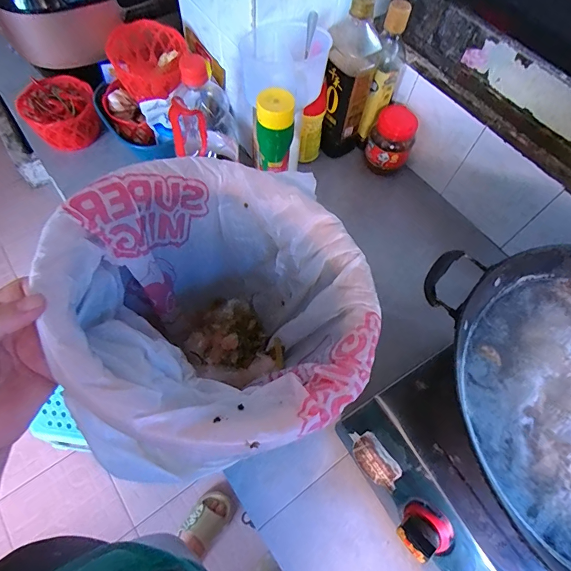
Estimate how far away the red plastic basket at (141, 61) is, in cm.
66.8
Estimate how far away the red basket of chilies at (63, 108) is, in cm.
71.8
